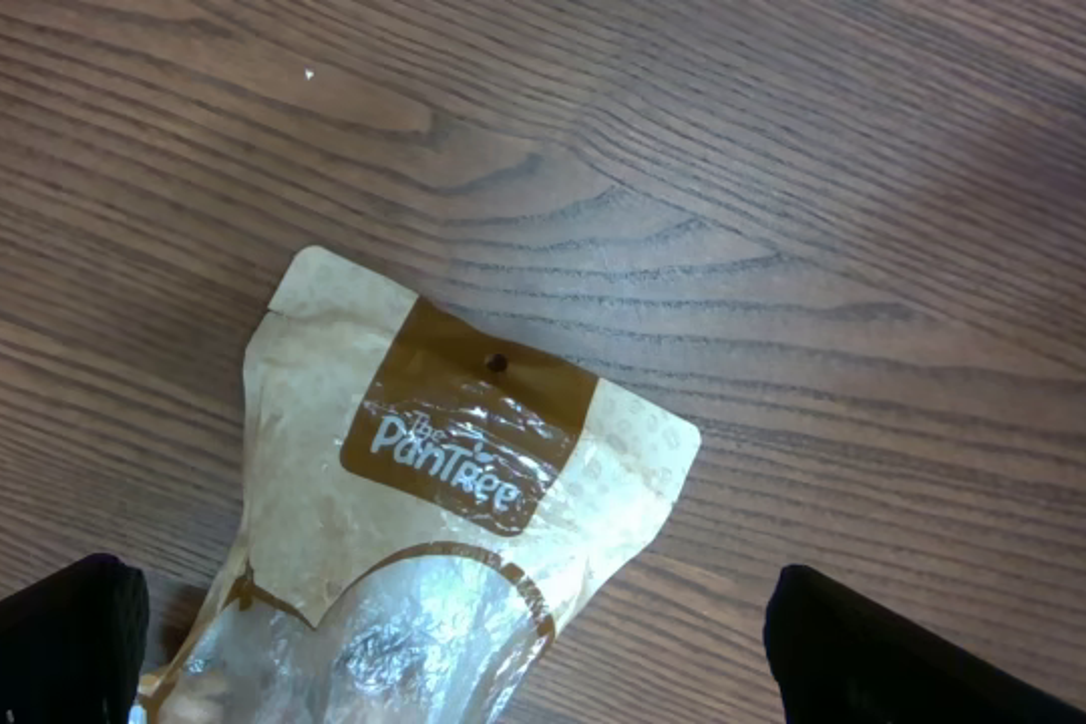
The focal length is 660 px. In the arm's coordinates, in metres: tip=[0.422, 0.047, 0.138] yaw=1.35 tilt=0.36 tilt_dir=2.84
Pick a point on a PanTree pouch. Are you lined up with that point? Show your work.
PanTree pouch: at (463, 473)
Where the gripper would land: (438, 431)
Gap right in the image ≈ 0.008 m
Gap up in the image ≈ -0.015 m
Image right, in the arm's axes = (cos(yaw), sin(yaw)) = (cos(1.35), sin(1.35)) = (0.219, 0.976)
Image up, in the arm's axes = (-sin(yaw), cos(yaw)) = (-0.976, 0.219)
Move = gap right × image right + gap up × image up = 0.008 × (0.219, 0.976) + (-0.015) × (-0.976, 0.219) = (0.016, 0.005) m
New position = tip + move = (0.422, 0.047) + (0.016, 0.005) = (0.438, 0.052) m
Distance to move = √(0.016² + 0.005²) = 0.017 m
Lined up (within 0.02 m)? 0.017 < 0.02, so yes
